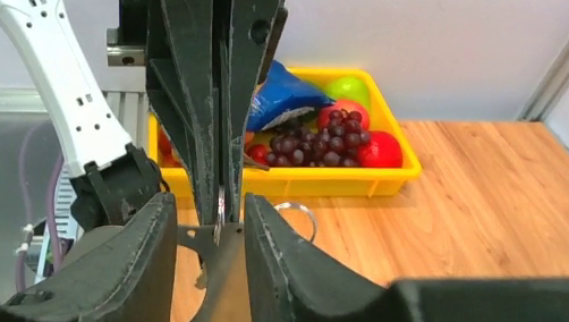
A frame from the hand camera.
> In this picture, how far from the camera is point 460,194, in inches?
About 30.5in.
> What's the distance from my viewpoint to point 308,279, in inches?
Estimated at 3.3in.
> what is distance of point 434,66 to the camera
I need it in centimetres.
The depth is 88.3cm.
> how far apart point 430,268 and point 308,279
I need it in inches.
Estimated: 24.1in.
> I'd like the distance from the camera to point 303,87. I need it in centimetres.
Point 303,87 sits about 72.3cm away.
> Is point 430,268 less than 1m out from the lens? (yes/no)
yes
